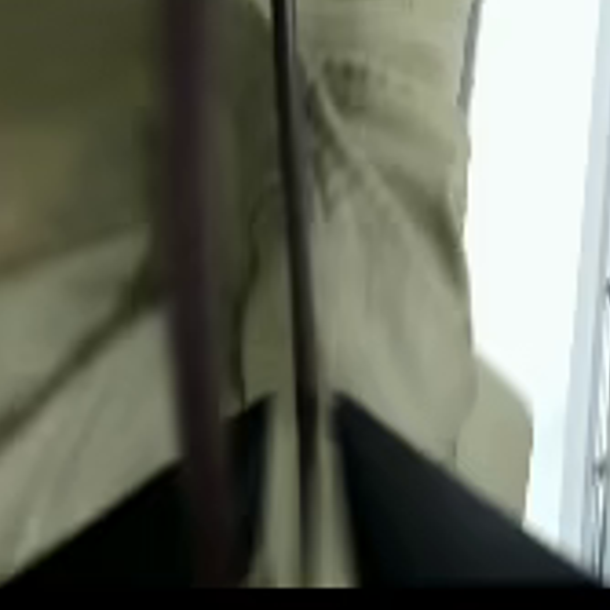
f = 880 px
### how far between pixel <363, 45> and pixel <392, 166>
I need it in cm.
~4.6 centimeters

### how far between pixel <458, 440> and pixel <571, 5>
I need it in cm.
~20.6 centimeters

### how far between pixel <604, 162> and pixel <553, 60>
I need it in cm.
~4.8 centimeters

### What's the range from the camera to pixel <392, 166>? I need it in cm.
The camera is 29.1 centimeters from pixel <392, 166>.

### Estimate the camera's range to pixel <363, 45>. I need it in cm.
That's 30.2 centimeters.

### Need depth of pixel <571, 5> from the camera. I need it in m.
Pixel <571, 5> sits about 0.375 meters away.

